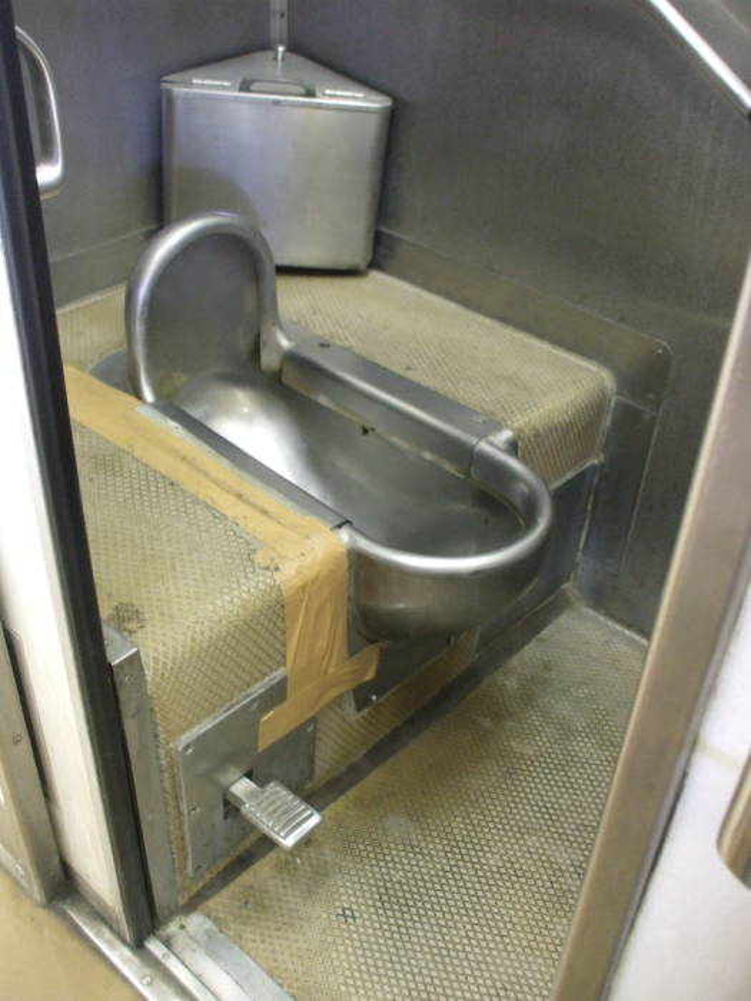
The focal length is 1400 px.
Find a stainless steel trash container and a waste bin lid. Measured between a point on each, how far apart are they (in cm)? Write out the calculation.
Stainless steel trash container: pixel (279, 153), depth ≈ 221.2 cm
Waste bin lid: pixel (279, 82), depth ≈ 220.0 cm
Difference in the image plane ≈ 10.9 cm
Depth difference = 221.2 - 220.0 = 1.2 cm
Straight-line distance = √(difference in the image plane² + depth difference²) = √(10.9² + 1.2²) = 11.0 cm
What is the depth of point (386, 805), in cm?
196.2
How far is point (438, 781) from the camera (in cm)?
200.5
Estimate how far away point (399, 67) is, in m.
2.207
